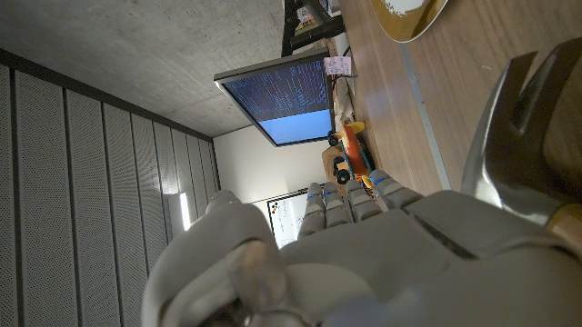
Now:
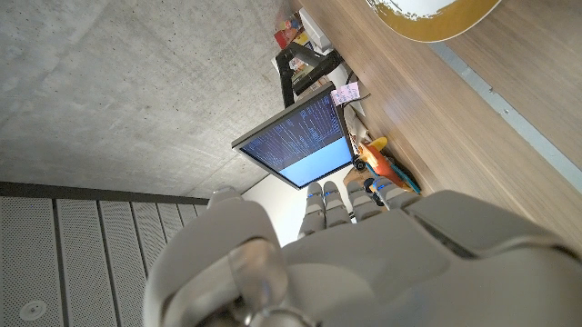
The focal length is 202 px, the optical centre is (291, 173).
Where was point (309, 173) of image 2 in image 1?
[289, 135]
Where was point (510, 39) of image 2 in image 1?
[439, 61]
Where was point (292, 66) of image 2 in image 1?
[300, 16]
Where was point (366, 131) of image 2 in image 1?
[352, 111]
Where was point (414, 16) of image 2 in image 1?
[391, 9]
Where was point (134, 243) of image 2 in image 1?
[99, 145]
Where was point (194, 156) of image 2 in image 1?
[179, 77]
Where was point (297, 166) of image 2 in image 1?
[278, 123]
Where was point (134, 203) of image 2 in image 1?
[105, 106]
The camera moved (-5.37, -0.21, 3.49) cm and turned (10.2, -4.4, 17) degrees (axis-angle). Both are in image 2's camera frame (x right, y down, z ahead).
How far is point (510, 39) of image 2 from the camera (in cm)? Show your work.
Same point in image 1: (439, 61)
Lens distortion: small, but non-square pixels can throw off triangulation
Depth by eye ≈ 16.6 cm
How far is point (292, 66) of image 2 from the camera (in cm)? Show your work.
Same point in image 1: (300, 16)
Lens distortion: small, but non-square pixels can throw off triangulation
Depth by eye ≈ 85.9 cm
